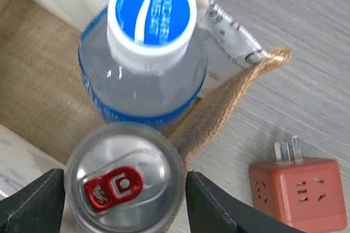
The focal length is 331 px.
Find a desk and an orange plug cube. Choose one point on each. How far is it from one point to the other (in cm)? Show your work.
Desk: pixel (331, 40), depth ≈ 31.3 cm
Orange plug cube: pixel (298, 192), depth ≈ 25.7 cm
Difference in the image plane ≈ 15.0 cm
Depth difference = 31.3 - 25.7 = 5.6 cm
Straight-line distance = √(difference in the image plane² + depth difference²) = √(15.0² + 5.6²) = 16.0 cm
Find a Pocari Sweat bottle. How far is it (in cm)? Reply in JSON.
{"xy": [147, 49], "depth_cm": 10.5}
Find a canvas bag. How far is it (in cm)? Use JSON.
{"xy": [16, 52], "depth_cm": 30.5}
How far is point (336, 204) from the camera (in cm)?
25.5
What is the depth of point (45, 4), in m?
0.275
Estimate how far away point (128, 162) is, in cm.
14.0
